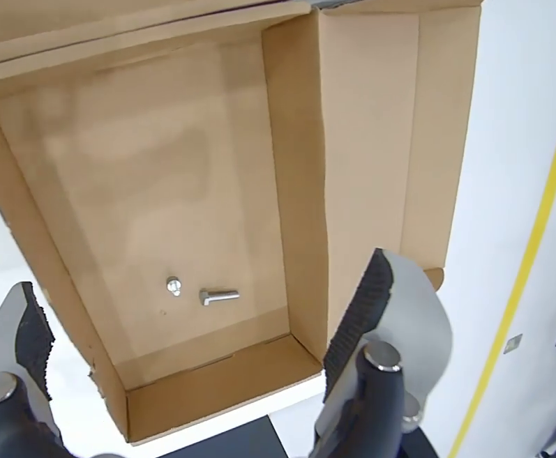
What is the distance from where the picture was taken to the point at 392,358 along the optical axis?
0.084 m

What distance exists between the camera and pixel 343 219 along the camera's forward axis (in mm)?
297

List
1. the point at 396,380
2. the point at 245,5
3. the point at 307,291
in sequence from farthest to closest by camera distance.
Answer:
1. the point at 307,291
2. the point at 245,5
3. the point at 396,380

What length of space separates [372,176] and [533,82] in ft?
4.742

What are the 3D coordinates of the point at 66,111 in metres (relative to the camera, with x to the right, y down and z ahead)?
(-0.151, -0.085, 0.222)

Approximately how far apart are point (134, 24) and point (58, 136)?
0.106 m

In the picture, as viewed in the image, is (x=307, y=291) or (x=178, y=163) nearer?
(x=178, y=163)

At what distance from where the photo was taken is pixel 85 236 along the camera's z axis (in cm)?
25.6

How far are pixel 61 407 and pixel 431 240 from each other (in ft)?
1.637

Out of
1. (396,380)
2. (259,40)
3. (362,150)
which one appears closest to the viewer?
(396,380)

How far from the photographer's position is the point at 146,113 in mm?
249

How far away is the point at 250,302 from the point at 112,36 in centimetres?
26.6

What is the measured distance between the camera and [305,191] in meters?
0.289

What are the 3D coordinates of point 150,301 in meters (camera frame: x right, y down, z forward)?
(-0.127, 0.071, 0.304)

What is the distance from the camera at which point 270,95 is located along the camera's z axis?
0.286m

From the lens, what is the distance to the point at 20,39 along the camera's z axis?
0.494ft

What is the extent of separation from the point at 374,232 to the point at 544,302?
7.728ft

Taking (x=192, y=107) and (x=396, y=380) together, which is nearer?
(x=396, y=380)

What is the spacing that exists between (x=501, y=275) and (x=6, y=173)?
6.981 feet

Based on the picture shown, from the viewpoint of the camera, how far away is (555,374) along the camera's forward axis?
278.3 centimetres

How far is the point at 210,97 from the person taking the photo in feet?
0.879

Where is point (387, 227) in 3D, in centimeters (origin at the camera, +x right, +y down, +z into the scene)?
(11.9, 0.0, 41.0)
